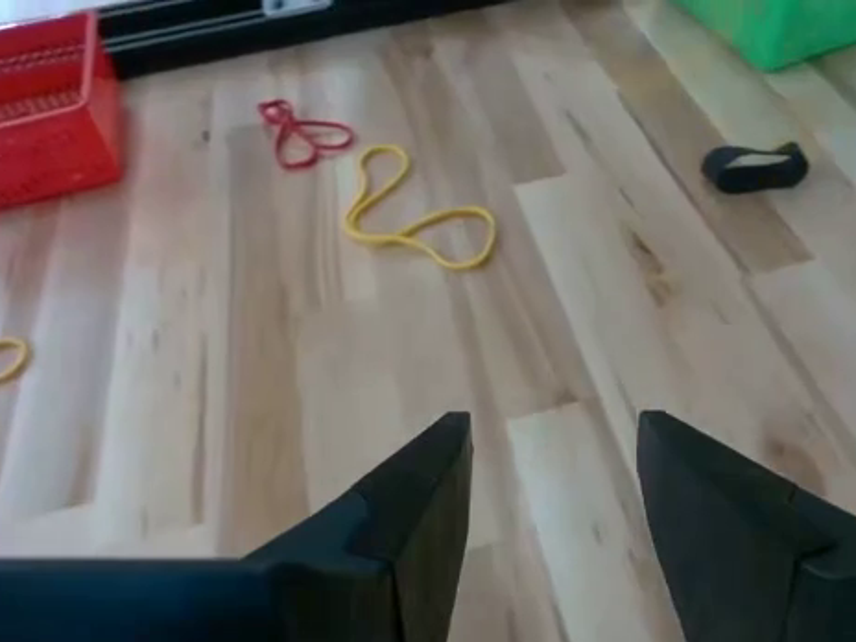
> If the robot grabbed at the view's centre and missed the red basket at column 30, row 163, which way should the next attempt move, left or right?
left
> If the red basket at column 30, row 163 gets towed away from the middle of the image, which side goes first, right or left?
left
